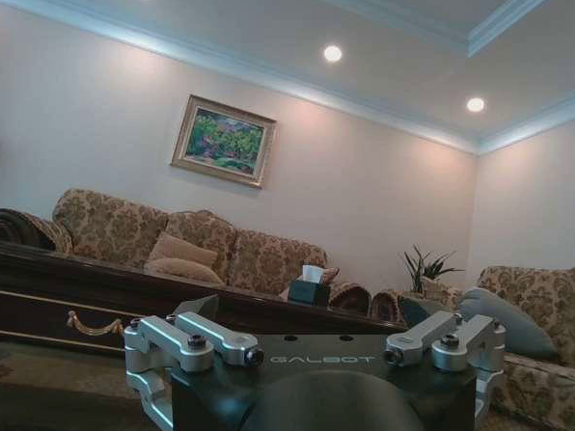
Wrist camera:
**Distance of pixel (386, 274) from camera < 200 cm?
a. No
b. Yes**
a

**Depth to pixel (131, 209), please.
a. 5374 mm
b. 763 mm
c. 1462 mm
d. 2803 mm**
d

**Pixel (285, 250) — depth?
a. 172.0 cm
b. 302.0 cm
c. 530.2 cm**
b

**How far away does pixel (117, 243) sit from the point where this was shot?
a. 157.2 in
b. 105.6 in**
b

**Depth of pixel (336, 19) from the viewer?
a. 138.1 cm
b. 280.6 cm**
b

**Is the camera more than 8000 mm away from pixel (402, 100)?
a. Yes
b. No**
b

